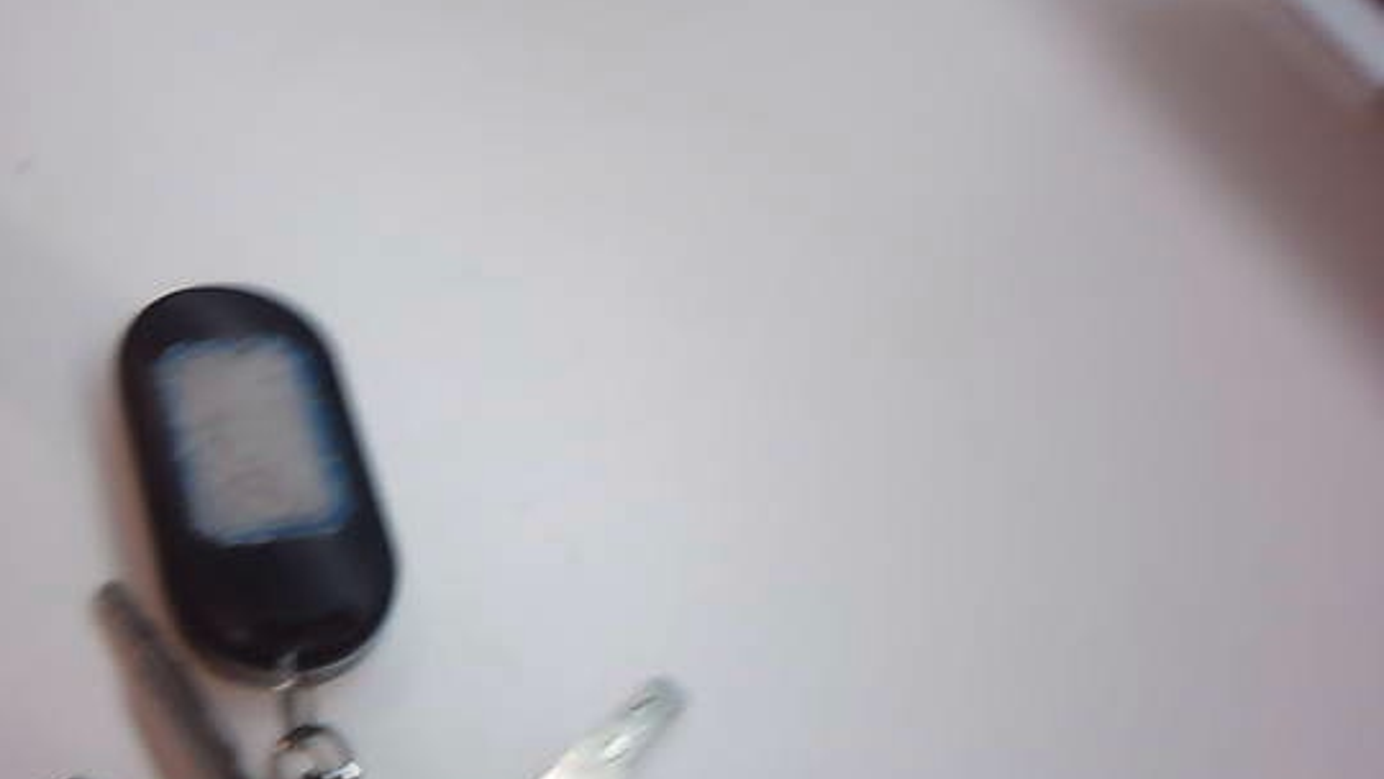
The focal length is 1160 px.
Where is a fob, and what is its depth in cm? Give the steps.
Pixel: (265, 513)
Edges: (146, 511), (362, 457)
Span in the image = √((362 - 146)² + (511 - 457)²) = 223 px
Actual span ≈ 3.4 cm
Depth = focal length × actual span / span in the image = 1160 × 3.4 / 223 = 17.7 cm
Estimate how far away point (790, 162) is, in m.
0.281
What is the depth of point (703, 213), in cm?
26.1
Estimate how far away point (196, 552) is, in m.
0.171
